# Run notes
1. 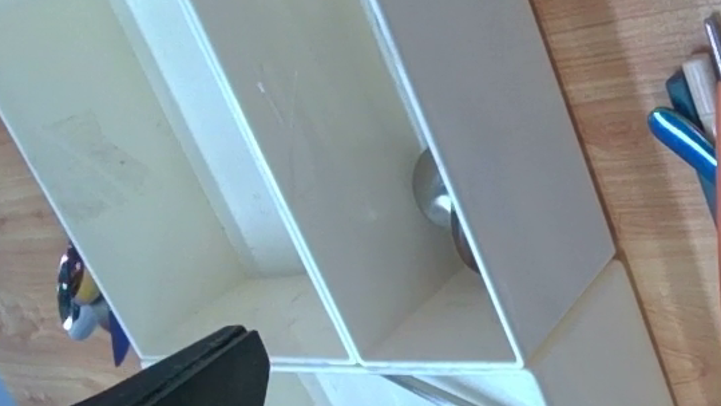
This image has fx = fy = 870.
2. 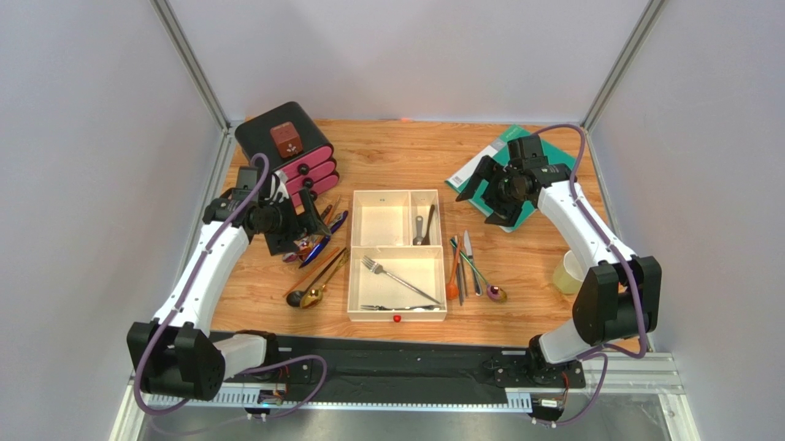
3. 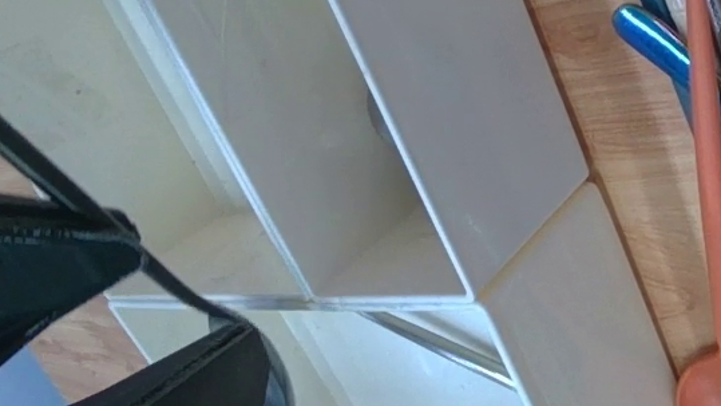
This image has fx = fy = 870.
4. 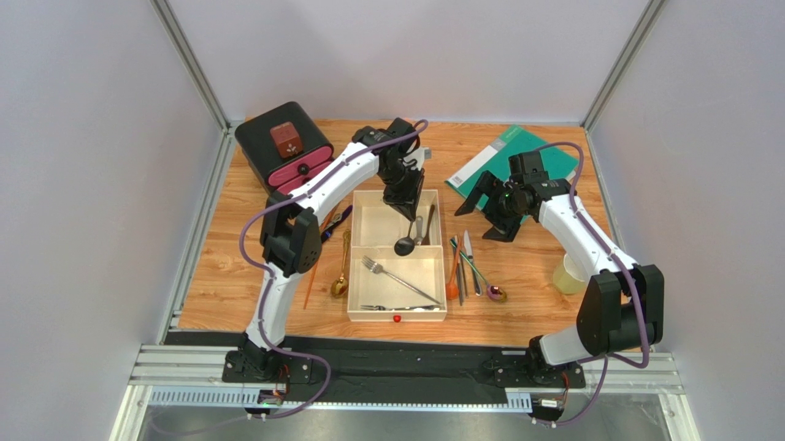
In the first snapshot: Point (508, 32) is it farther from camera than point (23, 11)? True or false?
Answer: false
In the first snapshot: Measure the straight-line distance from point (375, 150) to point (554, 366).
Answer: A string stretched from point (375, 150) to point (554, 366) would measure 10 centimetres.
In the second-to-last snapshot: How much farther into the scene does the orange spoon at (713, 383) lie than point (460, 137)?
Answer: From the camera, the orange spoon at (713, 383) is more distant than point (460, 137) by 5 centimetres.
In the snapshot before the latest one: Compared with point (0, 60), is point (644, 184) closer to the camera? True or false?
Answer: true
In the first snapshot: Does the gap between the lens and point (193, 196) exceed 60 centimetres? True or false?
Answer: false
